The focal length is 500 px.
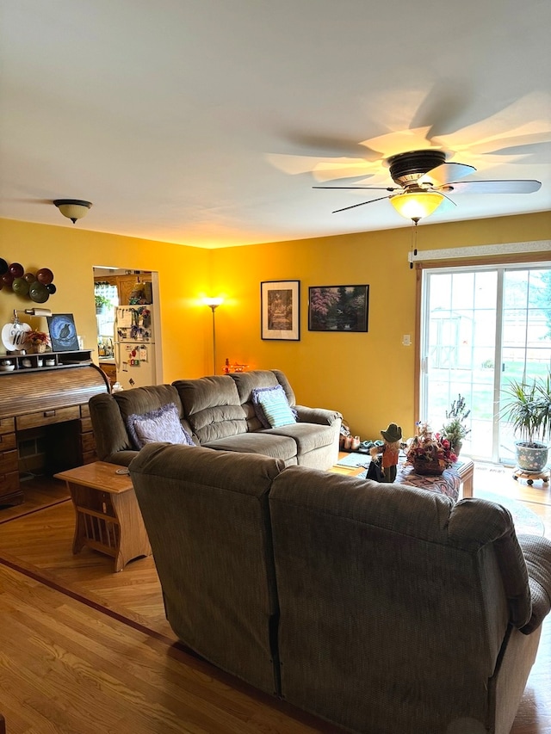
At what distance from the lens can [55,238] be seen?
484cm

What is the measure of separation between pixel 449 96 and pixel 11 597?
129 inches

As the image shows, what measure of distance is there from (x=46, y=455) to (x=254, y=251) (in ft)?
11.3

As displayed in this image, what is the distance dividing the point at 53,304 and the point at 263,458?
3836 mm

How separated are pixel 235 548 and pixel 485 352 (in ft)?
13.1

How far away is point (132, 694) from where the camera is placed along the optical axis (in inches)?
78.0

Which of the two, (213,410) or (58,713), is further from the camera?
(213,410)

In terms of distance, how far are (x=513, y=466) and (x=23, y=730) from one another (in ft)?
14.8

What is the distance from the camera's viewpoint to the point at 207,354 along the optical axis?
693cm

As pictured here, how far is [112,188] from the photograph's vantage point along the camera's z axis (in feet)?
11.6

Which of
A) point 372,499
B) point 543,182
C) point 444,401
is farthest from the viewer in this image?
point 444,401

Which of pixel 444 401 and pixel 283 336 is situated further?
pixel 283 336

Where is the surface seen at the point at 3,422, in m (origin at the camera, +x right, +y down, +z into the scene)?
(-2.15, 0.44, 3.92)

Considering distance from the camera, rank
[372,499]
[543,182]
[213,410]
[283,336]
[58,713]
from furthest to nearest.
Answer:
[283,336] > [213,410] > [543,182] > [58,713] > [372,499]

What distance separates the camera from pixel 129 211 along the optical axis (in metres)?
4.26

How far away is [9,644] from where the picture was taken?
2.30 m

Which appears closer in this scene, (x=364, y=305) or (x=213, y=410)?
(x=213, y=410)

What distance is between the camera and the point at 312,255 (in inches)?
233

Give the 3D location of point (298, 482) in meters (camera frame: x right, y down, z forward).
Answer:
(0.07, 0.38, 1.61)

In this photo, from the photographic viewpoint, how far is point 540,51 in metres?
1.74

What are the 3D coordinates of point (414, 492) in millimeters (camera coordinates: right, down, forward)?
(408, 368, 1451)

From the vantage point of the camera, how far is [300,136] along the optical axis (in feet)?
8.30

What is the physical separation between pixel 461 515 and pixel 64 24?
190 cm
